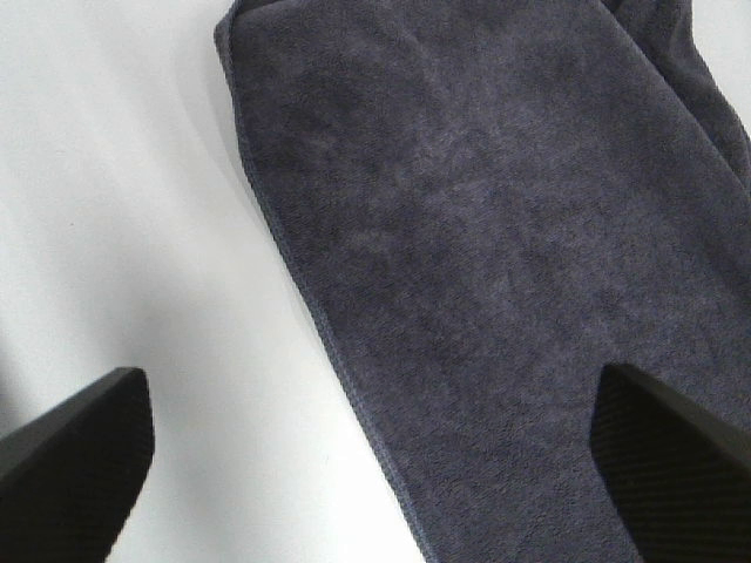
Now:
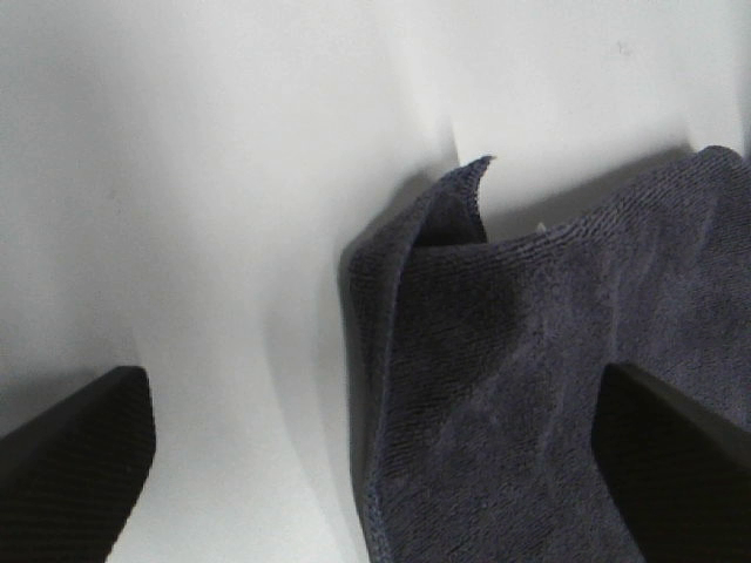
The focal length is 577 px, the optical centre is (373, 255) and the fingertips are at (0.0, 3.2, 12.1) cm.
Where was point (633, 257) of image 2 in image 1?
[412, 4]
